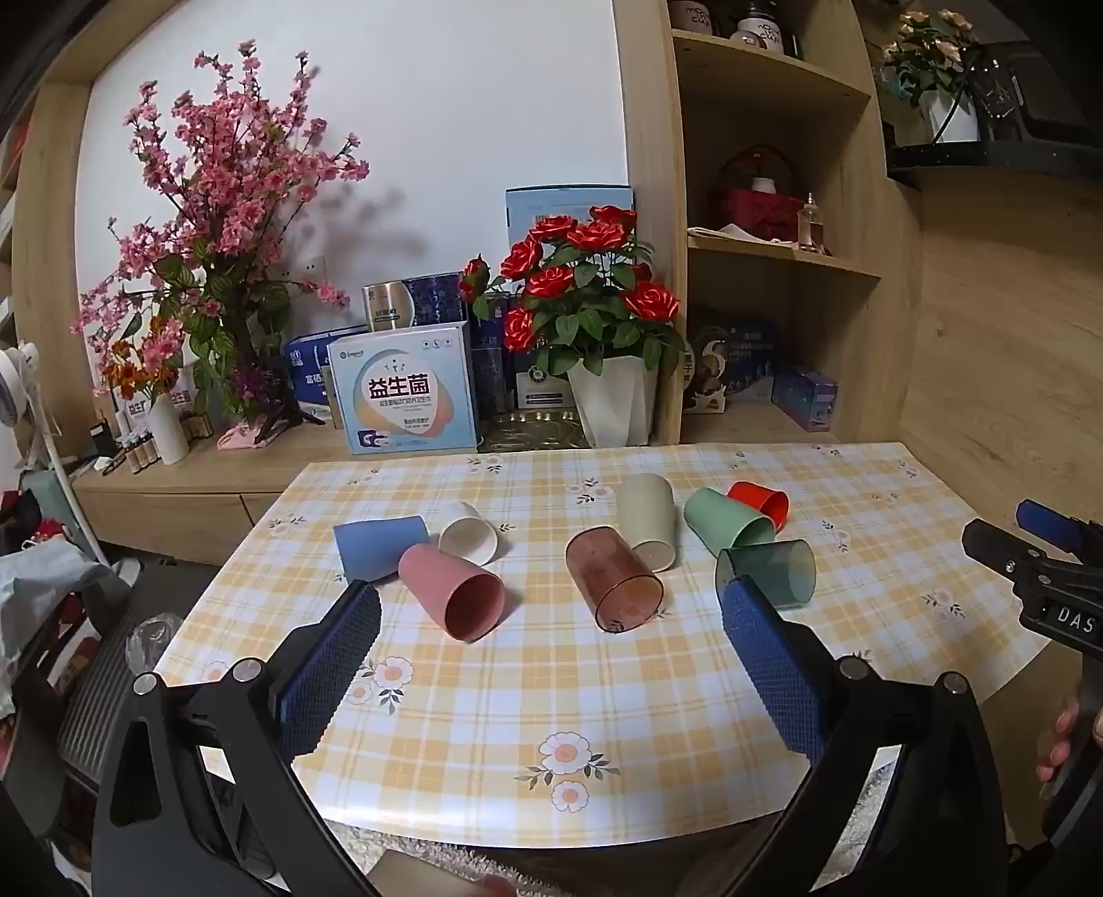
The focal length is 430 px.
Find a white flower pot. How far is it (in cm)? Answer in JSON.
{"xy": [614, 403], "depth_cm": 71.5}
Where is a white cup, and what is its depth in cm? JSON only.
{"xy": [469, 537], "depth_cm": 47.4}
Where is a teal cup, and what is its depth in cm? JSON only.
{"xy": [717, 518], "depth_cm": 44.9}
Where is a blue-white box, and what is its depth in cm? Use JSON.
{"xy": [404, 384], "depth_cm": 77.1}
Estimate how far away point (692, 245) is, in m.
0.570
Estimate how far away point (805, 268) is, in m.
0.824
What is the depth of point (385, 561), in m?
0.438
